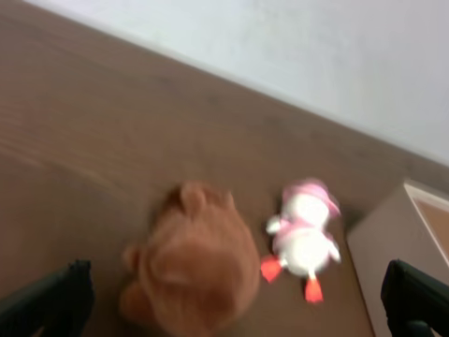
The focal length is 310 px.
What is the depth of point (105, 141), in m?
0.336
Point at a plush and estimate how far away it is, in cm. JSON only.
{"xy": [195, 266], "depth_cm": 18.1}
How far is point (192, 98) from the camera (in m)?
0.480
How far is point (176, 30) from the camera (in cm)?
53.3
